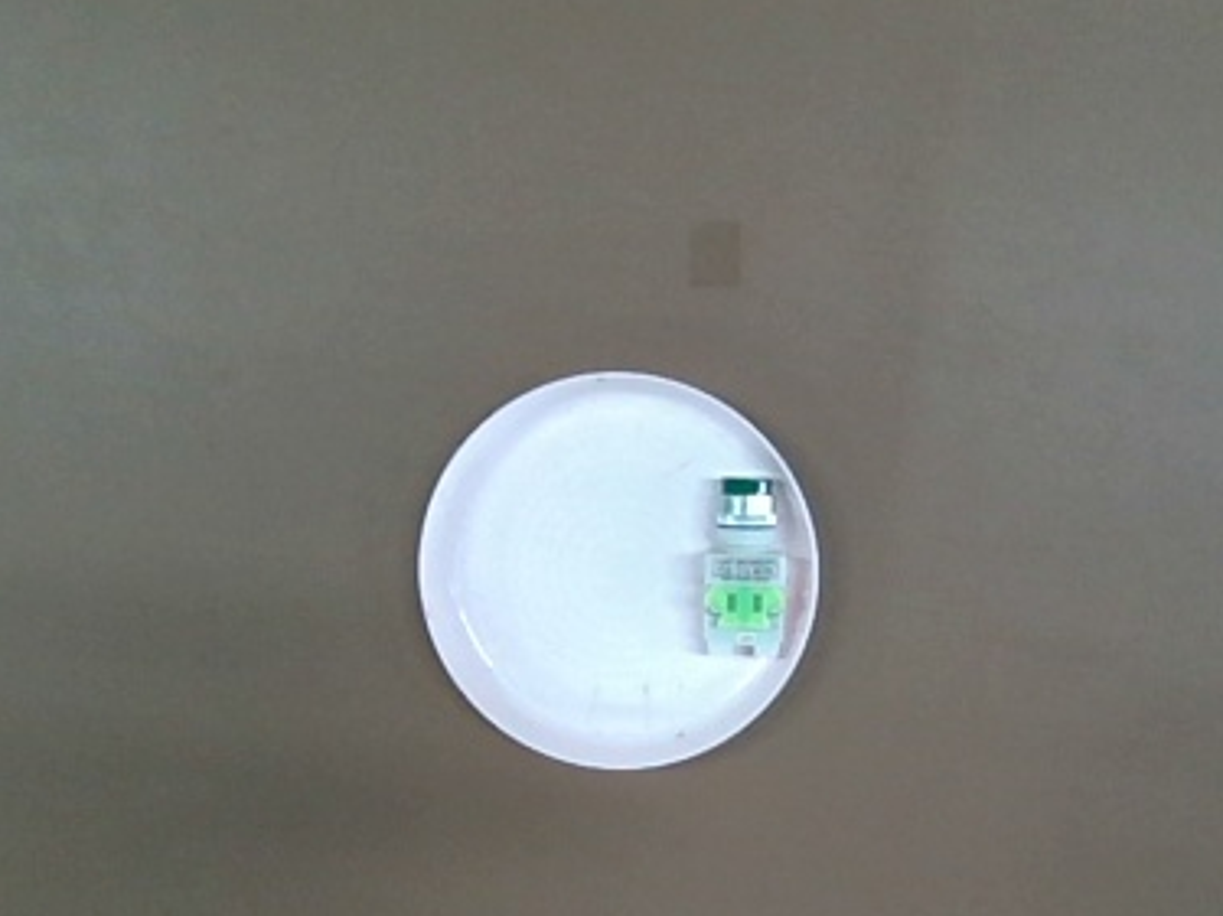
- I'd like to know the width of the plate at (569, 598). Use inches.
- 7.4 inches, roughly.
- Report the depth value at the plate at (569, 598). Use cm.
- The camera is 60.2 centimeters from the plate at (569, 598).
